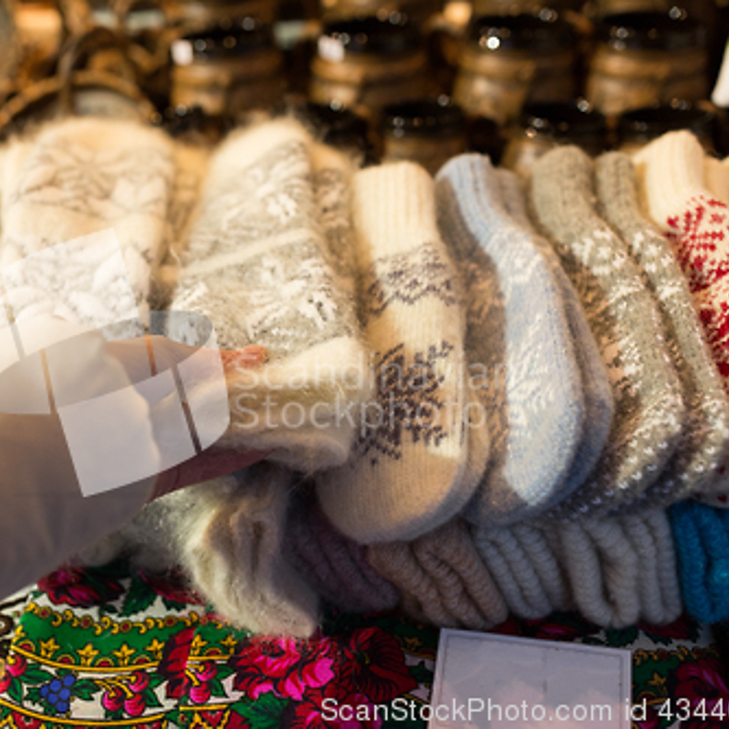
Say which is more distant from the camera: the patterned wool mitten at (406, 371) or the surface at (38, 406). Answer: the patterned wool mitten at (406, 371)
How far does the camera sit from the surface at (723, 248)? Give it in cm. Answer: 63 centimetres
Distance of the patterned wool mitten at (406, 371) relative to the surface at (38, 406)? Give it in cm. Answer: 24 centimetres
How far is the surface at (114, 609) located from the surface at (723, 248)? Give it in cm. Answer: 46 centimetres
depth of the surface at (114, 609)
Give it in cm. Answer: 65 centimetres
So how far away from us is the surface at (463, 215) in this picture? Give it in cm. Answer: 71 centimetres
